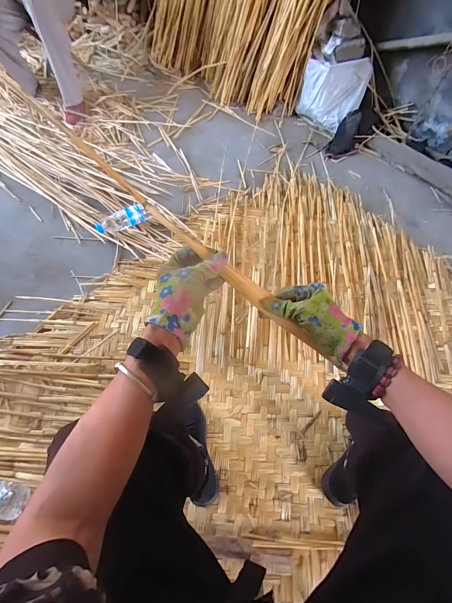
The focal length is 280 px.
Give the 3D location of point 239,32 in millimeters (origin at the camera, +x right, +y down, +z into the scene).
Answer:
(59, -1214, 1265)

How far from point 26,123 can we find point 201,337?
1.288 meters

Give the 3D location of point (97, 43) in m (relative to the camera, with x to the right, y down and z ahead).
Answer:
(-0.756, -1.516, 1.648)

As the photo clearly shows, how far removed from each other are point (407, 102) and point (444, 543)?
5.552 feet

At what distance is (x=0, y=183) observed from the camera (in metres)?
1.150

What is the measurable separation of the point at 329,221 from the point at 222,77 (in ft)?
3.228

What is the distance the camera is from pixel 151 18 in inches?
64.38

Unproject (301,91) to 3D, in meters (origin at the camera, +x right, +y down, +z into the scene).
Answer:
(0.368, -1.018, 1.359)

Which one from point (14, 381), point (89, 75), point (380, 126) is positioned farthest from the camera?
point (89, 75)

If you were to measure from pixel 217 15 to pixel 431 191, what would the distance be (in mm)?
1304

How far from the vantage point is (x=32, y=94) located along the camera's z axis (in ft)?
4.638

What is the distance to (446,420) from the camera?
0.279m

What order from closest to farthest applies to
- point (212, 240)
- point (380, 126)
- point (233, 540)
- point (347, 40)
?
point (233, 540), point (212, 240), point (347, 40), point (380, 126)

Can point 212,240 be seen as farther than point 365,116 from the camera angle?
No

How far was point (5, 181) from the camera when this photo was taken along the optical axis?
1.148 m

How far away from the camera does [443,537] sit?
11.58 inches

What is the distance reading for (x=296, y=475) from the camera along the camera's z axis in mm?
688

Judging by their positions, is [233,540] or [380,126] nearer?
[233,540]

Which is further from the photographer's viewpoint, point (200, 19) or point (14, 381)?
point (200, 19)

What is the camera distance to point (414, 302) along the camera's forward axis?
918 millimetres

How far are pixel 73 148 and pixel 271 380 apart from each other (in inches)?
51.78

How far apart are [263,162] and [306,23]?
558 millimetres

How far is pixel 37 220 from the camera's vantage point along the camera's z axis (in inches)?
42.57
